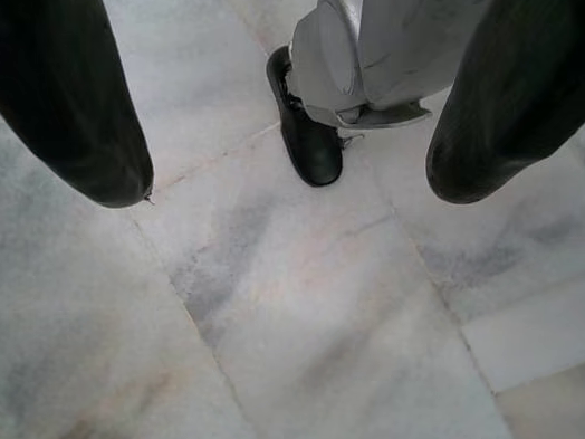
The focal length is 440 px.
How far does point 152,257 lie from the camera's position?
584 mm

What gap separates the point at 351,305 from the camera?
60.5 centimetres

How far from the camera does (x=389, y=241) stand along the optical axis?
2.003ft

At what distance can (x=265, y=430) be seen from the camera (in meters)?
0.592

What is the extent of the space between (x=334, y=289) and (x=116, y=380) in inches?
12.36

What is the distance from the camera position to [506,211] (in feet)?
2.045

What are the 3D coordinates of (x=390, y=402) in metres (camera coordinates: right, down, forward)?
(0.133, 0.250, 0.607)

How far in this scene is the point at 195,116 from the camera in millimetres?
585

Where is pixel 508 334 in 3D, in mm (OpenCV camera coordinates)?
(299, 160, 620)

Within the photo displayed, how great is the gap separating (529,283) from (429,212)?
0.174 m

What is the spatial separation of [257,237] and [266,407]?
229mm

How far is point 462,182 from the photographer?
9.3 cm

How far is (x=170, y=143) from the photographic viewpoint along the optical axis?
584mm

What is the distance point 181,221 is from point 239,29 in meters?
0.265

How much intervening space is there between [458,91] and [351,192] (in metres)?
0.521

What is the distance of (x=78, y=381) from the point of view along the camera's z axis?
1.883ft

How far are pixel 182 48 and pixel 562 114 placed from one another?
584 mm

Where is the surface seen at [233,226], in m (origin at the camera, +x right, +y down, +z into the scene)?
(-0.079, 0.008, 0.592)
